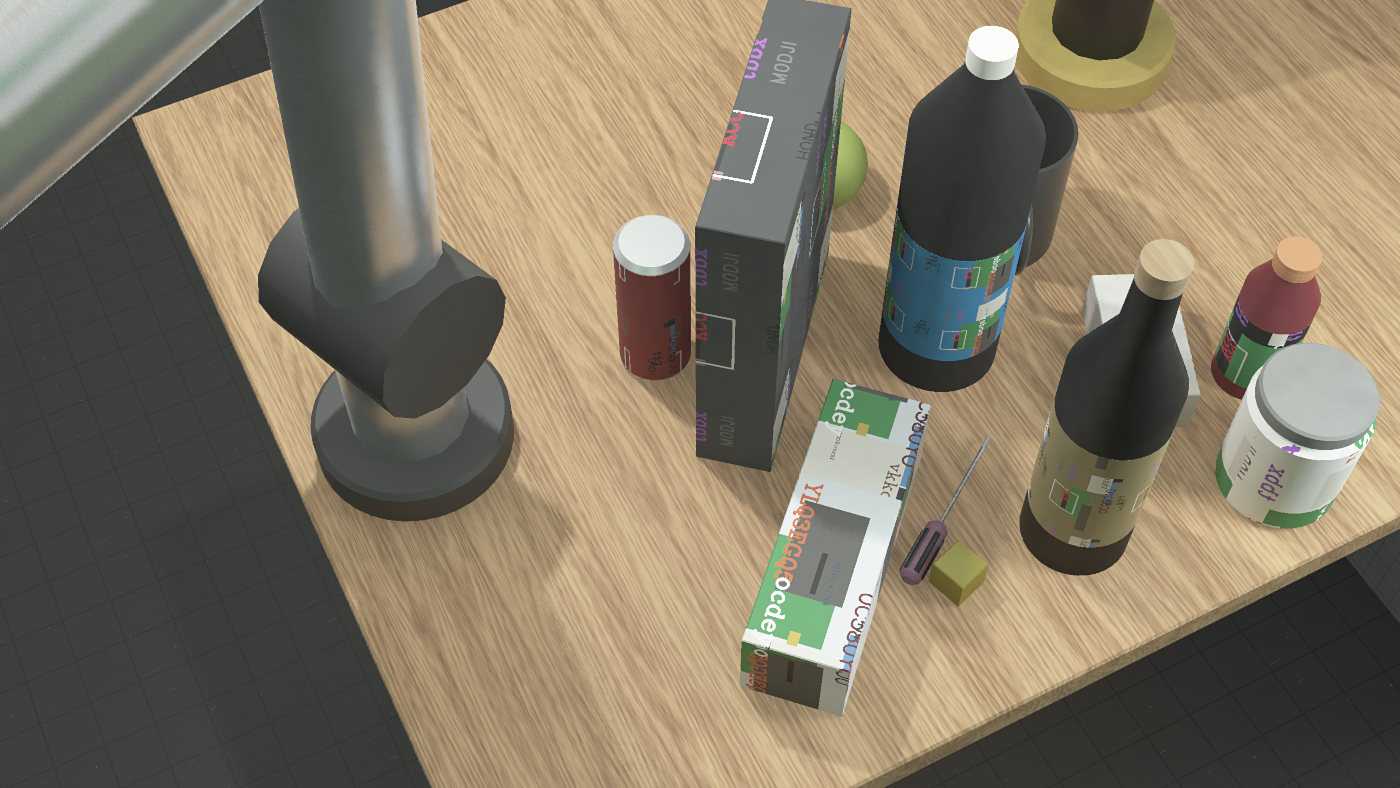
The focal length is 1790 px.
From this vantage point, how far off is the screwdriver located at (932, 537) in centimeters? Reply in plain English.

Measured from the camera, the screwdriver located at (932, 537) is 122.4cm away.

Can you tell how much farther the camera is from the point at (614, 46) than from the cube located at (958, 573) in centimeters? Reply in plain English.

The depth offset of the point at (614, 46) relative to the cube located at (958, 573) is 31.1cm.

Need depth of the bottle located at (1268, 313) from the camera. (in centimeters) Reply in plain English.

The estimated depth of the bottle located at (1268, 313) from the camera is 122.7cm.

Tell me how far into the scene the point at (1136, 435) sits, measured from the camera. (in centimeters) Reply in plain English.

The point at (1136, 435) has a depth from the camera of 107.9cm.

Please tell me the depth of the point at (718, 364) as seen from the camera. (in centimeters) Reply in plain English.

The distance between the camera and the point at (718, 364) comes out to 117.7cm.

